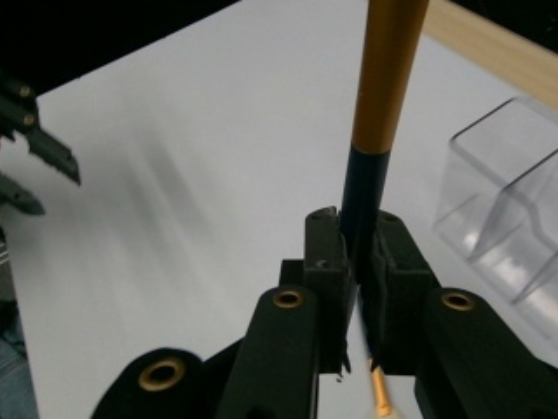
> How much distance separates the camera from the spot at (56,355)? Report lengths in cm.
31.6 cm
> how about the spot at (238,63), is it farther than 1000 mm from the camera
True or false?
false
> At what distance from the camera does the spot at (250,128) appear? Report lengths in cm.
41.2 cm
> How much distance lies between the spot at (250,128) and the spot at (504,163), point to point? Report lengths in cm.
25.3 cm
